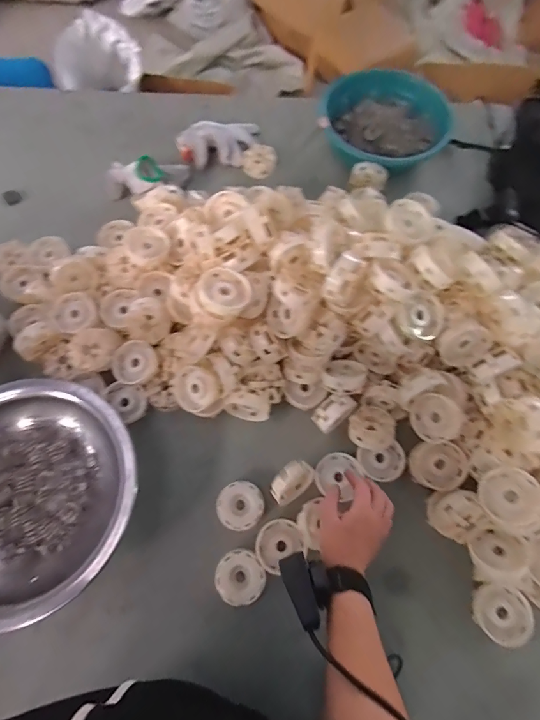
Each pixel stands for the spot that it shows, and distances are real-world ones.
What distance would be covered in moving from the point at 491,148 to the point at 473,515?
0.74 m

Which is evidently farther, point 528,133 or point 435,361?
point 528,133

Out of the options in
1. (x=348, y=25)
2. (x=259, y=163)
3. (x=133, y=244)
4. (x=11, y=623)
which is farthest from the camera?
(x=348, y=25)

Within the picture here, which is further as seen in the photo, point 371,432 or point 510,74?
point 510,74

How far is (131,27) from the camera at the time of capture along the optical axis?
2017mm

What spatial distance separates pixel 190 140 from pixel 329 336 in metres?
0.57

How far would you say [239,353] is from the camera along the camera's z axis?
552 mm

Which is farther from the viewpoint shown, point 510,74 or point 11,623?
point 510,74

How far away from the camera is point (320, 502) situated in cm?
54.2

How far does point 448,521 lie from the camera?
1.664ft

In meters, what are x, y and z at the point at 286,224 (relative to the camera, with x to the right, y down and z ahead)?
(0.025, -0.206, 0.582)

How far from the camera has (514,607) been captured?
1.657 ft

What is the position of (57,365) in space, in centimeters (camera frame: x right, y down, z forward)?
(-34.1, 0.9, 61.7)

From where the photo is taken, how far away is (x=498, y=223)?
72.1 cm

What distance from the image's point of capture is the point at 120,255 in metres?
0.62

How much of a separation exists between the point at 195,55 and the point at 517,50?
5.413 feet

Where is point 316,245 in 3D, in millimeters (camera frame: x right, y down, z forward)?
(61, -149, 498)

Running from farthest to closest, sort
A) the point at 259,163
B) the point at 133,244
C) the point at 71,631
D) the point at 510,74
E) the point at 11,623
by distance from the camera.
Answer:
the point at 510,74 > the point at 259,163 > the point at 133,244 > the point at 71,631 > the point at 11,623

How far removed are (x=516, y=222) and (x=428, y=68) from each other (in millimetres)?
1220

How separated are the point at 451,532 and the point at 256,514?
0.870ft

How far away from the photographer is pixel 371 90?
2.703 ft

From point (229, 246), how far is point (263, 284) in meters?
0.08

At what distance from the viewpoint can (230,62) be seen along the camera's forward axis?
1853mm
